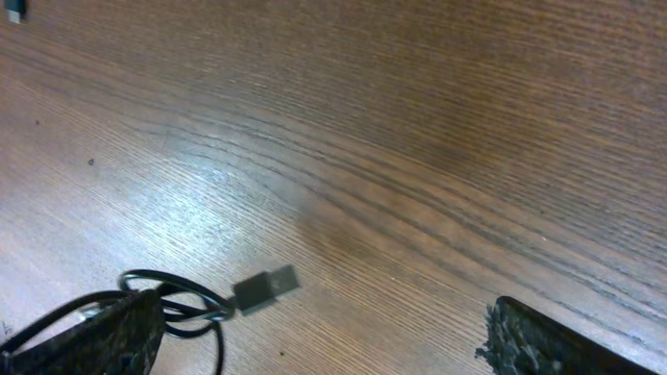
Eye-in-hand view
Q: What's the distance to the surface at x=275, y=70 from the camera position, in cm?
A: I'd estimate 16cm.
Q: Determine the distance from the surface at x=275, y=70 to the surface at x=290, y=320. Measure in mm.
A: Roughly 133mm.
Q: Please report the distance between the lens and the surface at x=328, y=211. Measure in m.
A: It's about 0.16m away.
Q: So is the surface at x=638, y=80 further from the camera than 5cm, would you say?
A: yes
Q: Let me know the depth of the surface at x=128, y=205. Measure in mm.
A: Around 225mm.
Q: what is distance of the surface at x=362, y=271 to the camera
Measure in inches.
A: I'd estimate 6in.
